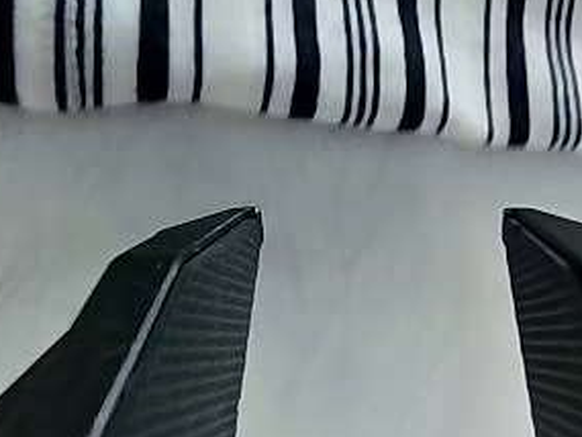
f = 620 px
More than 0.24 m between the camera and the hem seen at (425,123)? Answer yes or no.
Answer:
no
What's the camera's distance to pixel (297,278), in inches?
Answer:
~4.7 in
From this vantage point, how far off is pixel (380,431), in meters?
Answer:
~0.129 m
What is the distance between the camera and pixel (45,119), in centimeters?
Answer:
~10.4 cm
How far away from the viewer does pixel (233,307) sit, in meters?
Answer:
~0.089 m
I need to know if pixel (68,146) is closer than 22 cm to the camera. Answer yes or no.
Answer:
yes
